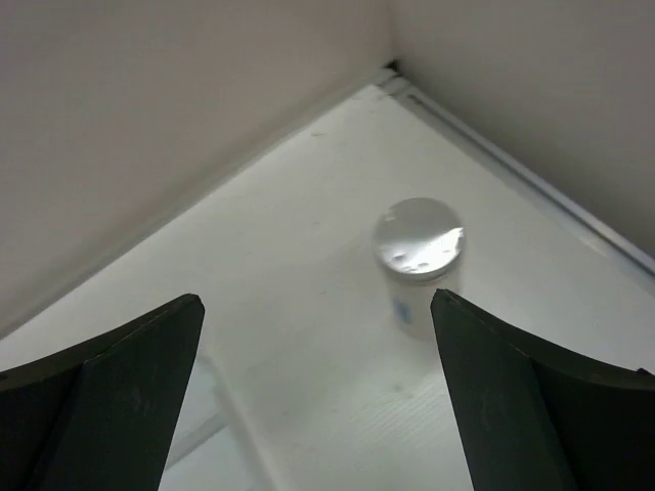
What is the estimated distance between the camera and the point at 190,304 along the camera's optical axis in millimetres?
138

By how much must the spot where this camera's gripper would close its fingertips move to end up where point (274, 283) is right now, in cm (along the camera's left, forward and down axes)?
(5.6, 30.2, 2.0)

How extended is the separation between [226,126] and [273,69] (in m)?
0.091

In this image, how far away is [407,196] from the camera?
463 mm

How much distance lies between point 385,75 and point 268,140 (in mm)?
194

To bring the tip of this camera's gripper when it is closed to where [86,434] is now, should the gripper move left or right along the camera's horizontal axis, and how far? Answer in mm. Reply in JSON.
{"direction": "left", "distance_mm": 43}

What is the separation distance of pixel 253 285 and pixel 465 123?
328 millimetres

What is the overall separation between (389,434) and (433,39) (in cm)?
47.1

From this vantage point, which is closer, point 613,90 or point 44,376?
point 44,376

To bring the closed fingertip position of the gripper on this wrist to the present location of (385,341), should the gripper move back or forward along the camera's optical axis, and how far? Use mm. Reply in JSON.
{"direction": "forward", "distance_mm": 240}

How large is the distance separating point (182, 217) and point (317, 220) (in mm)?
192

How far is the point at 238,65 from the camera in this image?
1.503 feet

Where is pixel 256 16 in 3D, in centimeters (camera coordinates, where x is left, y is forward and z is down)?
(7.8, 42.9, -25.0)

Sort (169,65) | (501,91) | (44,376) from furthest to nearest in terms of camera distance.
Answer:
(501,91) → (169,65) → (44,376)

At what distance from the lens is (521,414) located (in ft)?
0.262

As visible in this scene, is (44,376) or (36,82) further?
(36,82)

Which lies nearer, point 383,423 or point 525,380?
point 525,380

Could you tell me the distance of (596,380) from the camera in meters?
0.065

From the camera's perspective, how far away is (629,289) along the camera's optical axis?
0.357 metres

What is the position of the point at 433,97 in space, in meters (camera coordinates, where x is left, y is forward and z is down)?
(-0.140, 0.540, -0.204)

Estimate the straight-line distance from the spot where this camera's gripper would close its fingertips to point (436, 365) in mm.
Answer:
256

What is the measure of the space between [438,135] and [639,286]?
26.5 centimetres

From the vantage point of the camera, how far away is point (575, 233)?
1.295ft

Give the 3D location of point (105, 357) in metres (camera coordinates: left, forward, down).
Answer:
(0.049, 0.087, 0.024)

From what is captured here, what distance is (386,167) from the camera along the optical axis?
49.2 centimetres

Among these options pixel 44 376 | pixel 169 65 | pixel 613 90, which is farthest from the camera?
pixel 169 65

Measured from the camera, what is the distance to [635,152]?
1.190 feet
